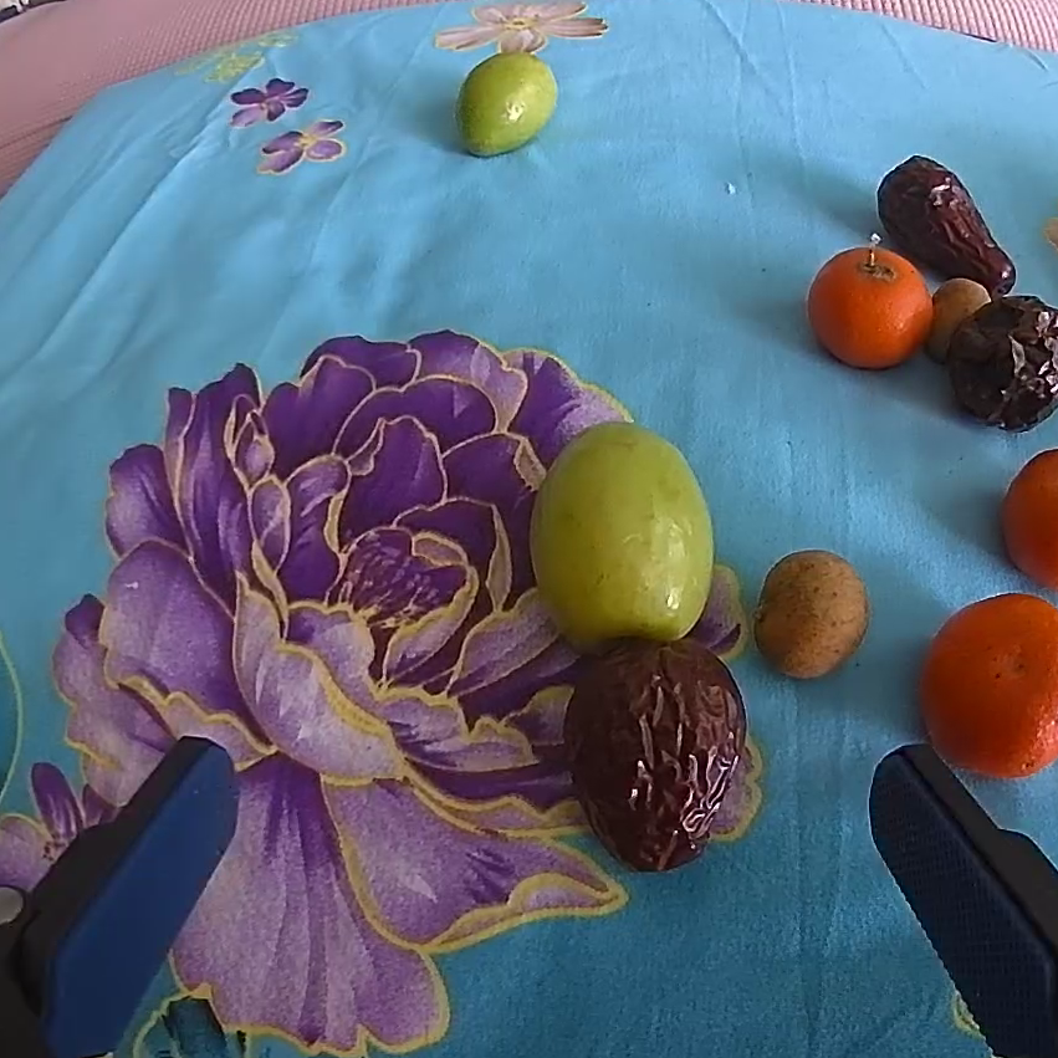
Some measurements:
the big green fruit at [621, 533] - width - 37 mm
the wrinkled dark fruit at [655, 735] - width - 33 mm
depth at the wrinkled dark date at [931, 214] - 209 mm
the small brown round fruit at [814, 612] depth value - 146 mm
